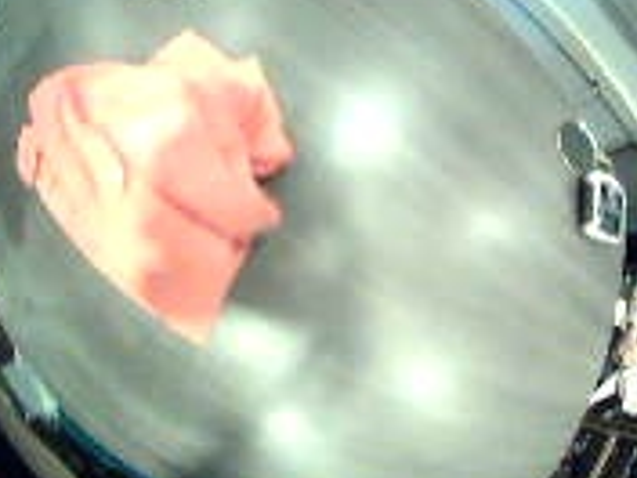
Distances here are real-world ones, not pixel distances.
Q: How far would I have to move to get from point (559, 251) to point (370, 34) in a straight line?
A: ~22.2 inches.
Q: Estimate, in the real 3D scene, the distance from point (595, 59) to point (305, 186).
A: ~77.5 inches.
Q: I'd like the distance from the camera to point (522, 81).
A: ~16.6 inches.
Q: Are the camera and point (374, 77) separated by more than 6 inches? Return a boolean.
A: True
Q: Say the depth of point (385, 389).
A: ~14.1 inches.
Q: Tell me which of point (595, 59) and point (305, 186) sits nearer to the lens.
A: Point (305, 186).
